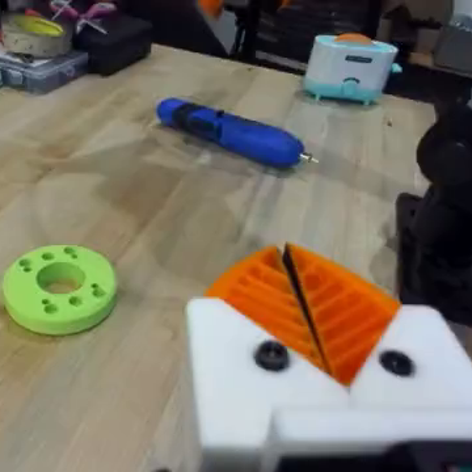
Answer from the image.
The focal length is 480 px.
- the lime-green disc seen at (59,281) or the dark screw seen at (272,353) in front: the dark screw
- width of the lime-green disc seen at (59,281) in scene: 0.084 m
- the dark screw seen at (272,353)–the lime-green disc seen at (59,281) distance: 0.305 m
